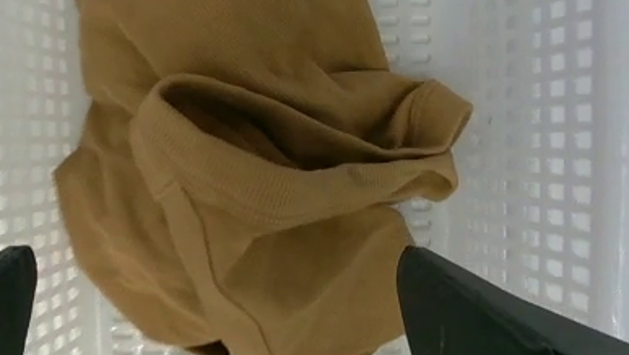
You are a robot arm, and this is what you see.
Is the basket seen at x=5, y=26 positioned less than 30cm from the arm's fingertips? Answer yes or no. Yes.
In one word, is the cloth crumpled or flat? Crumpled
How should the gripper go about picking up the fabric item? Pinch a raised fold of the fabric and lift it gently so it doesn't snag on anything.
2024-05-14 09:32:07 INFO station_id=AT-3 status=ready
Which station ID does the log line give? The log line gives the station ID as AT-3.
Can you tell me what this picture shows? A crumpled brown garment or piece of cloth lies in a white plastic basket with a perforated pattern, with dark gripper fingers at the lower left and right edges.
